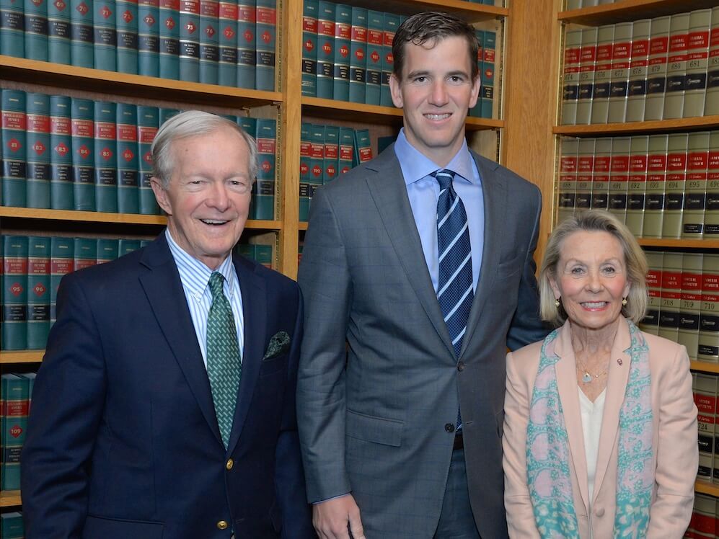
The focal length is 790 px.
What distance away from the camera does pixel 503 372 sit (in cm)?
206

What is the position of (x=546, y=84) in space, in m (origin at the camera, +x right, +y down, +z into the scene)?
(0.75, -0.74, 3.18)

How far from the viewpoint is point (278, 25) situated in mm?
2799

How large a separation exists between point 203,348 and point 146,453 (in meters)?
0.24

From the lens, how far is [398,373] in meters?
1.93

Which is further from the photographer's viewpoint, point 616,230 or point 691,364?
point 691,364

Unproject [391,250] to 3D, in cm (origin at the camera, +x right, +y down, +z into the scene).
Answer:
(8, -5, 194)

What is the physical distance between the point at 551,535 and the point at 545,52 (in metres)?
1.98

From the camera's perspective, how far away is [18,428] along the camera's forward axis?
249cm

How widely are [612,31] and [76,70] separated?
1.94 meters

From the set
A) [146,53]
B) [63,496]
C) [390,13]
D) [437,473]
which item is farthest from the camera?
[390,13]

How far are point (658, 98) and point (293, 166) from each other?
135 centimetres

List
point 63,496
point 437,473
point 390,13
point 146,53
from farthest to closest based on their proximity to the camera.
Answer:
point 390,13
point 146,53
point 437,473
point 63,496

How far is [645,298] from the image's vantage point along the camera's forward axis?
6.88 ft

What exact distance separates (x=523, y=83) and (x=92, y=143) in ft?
5.49

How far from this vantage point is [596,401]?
78.4 inches

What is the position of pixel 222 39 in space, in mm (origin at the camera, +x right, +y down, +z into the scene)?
(-467, -783, 2689)

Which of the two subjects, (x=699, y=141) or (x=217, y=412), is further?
(x=699, y=141)

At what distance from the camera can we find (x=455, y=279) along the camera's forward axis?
77.5 inches

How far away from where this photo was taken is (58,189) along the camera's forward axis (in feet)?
8.11

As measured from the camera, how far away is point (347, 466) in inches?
78.0

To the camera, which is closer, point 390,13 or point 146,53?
point 146,53

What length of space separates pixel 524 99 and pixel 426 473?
1790mm
